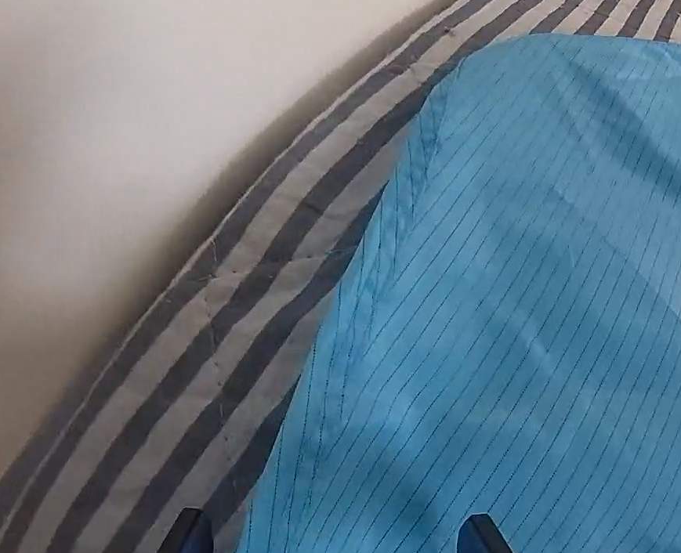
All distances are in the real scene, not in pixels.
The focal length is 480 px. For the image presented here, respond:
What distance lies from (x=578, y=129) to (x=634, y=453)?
15.7cm

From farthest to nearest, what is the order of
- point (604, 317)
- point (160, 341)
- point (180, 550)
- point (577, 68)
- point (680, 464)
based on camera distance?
point (577, 68)
point (160, 341)
point (604, 317)
point (680, 464)
point (180, 550)

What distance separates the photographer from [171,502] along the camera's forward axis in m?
0.163

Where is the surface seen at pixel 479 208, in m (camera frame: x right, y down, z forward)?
(0.058, -0.030, 0.197)

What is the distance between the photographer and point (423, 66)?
26.1 centimetres

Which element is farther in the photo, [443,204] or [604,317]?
[443,204]

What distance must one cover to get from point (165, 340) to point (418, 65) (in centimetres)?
20.4

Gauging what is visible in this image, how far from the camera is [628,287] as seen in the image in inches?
6.60

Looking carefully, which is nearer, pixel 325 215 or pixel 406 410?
pixel 406 410

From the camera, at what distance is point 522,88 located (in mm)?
238

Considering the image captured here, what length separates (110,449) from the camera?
0.178 metres

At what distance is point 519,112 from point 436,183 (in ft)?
0.231

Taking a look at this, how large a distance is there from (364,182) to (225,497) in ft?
0.481

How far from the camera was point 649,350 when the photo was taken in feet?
0.503

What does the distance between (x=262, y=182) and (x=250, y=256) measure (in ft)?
0.137

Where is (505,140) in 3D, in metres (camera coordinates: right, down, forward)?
(0.078, -0.068, 0.218)

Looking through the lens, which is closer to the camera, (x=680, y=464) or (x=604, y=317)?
(x=680, y=464)

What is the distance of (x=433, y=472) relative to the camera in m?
0.142

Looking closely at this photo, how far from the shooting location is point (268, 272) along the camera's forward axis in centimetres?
20.4

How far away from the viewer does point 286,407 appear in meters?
0.173

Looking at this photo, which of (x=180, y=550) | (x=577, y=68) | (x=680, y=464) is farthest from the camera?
(x=577, y=68)

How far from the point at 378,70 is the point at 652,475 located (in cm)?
24.5

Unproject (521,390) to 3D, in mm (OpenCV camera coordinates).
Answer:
(62, 37, 153)
